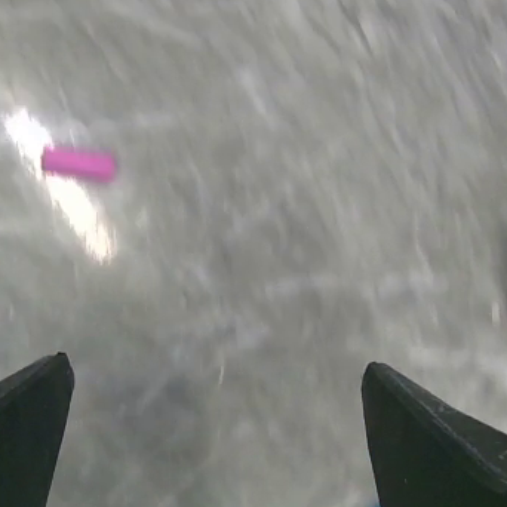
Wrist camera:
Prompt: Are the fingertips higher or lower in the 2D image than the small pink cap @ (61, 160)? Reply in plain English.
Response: In the 2D image, the fingertips appear lower than the small pink cap @ (61, 160).

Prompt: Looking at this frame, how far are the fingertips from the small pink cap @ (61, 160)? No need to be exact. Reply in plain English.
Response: Right now, the small pink cap @ (61, 160) is 15 cm from the gripper tips.

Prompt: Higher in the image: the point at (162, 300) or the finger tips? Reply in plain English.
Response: In the image, the point at (162, 300) appears higher than the finger tips.

